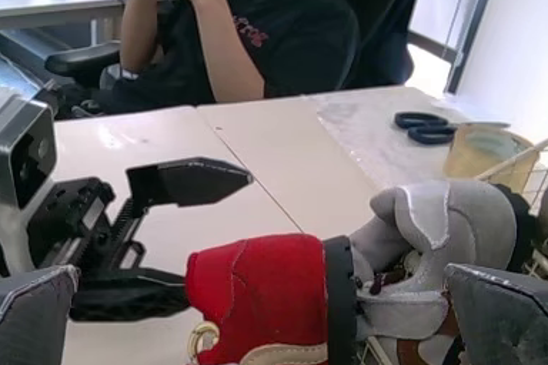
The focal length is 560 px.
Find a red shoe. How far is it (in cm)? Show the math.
Pixel: (274, 295)
Endpoints: (196, 355), (353, 355)
Size in the image = 353 - 196 = 157 px
Physical size ~ 6.5 cm
Distance from the camera = focal length * physical size / size in the image = 560 * 6.5 / 157 = 23.2 cm
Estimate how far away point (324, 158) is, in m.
0.71
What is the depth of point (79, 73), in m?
1.25
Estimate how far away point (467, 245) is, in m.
0.23
